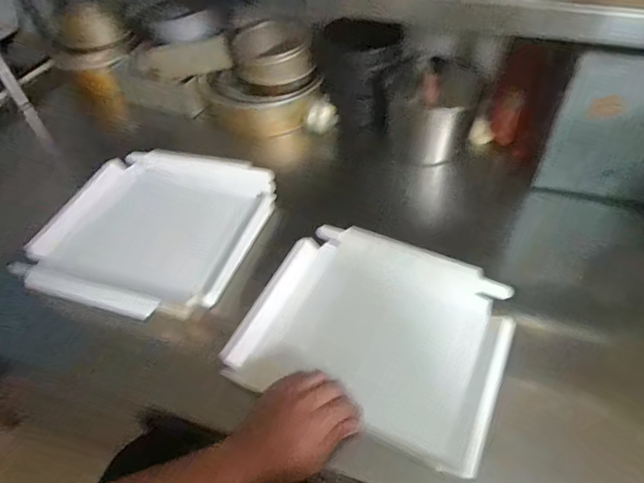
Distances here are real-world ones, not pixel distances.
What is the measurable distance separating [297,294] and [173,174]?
1.179 feet

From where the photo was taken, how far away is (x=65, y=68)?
47.34 inches

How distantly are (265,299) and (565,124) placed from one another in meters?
0.53

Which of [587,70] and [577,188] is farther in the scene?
[577,188]

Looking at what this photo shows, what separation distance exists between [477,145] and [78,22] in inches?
38.39

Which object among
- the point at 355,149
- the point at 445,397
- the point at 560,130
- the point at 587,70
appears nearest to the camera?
the point at 445,397

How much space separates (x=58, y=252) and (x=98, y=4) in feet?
2.13

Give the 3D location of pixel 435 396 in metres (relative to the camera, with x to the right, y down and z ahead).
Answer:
(0.143, 0.195, 0.548)

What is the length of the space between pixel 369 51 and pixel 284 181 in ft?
1.08

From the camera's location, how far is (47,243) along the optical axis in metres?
0.71

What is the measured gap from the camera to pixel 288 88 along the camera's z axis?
2.926 ft

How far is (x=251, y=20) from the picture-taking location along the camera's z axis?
0.91 meters

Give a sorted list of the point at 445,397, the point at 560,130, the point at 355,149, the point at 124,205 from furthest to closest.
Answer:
1. the point at 355,149
2. the point at 124,205
3. the point at 560,130
4. the point at 445,397

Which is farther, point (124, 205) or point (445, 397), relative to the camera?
point (124, 205)

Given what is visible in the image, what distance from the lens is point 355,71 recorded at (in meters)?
0.90

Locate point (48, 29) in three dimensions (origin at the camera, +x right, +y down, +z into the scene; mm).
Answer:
(-686, -531, 1132)

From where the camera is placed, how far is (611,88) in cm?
61.6

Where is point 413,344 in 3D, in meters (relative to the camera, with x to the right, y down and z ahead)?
(0.128, 0.144, 0.610)

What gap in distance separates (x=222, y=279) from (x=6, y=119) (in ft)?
2.70

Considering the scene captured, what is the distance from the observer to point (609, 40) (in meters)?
0.58

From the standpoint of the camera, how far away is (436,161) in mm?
858

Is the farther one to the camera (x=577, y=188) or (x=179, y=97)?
(x=179, y=97)

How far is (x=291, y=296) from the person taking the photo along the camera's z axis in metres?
0.64
